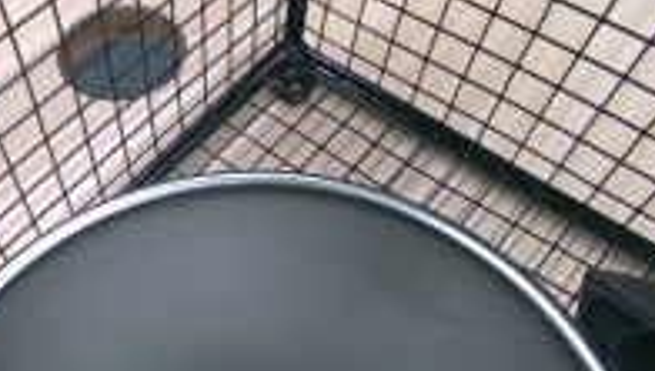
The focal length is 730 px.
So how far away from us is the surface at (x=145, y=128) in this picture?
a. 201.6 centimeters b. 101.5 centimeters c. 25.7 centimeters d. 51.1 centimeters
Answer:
c
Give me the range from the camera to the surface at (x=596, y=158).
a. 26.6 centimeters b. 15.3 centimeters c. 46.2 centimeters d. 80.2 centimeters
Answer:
a
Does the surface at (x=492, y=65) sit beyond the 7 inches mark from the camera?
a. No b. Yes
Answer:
b
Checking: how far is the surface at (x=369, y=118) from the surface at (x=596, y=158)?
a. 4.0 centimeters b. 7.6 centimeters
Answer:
b
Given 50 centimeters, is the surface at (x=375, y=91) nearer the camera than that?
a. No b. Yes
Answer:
b
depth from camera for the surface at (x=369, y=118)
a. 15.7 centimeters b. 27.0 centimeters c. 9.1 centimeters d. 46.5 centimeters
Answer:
b
